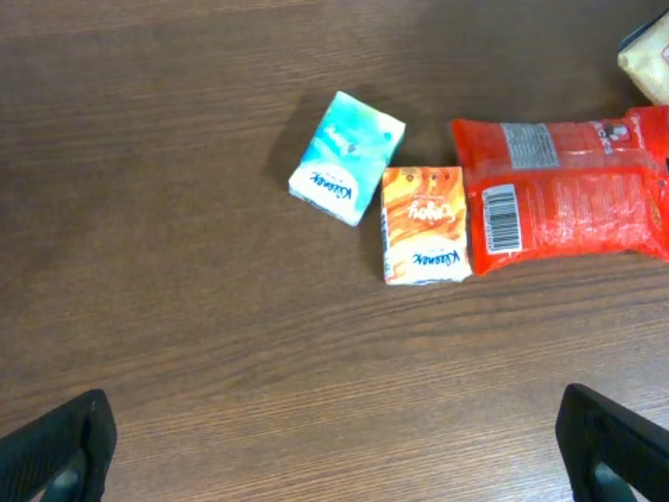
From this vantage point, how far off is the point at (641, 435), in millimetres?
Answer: 70
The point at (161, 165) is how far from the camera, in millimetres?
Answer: 318
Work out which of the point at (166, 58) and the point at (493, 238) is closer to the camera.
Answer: point at (493, 238)
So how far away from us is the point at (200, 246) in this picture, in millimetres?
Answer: 307
